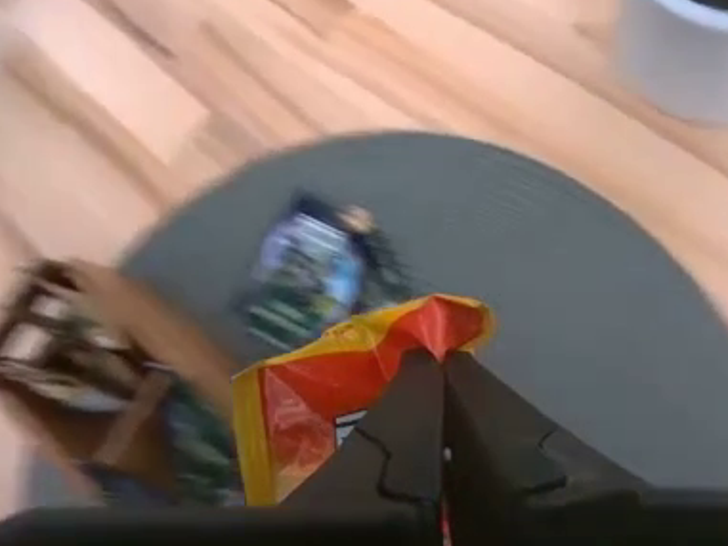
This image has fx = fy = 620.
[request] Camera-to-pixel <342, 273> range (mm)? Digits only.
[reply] 288
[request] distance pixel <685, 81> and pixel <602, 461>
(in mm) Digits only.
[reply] 225
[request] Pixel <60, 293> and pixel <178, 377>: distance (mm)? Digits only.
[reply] 73
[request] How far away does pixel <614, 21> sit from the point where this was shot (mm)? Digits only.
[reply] 290
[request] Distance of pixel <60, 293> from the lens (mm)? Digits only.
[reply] 286
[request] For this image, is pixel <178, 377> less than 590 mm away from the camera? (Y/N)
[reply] Y
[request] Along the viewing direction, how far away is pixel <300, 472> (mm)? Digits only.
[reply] 108
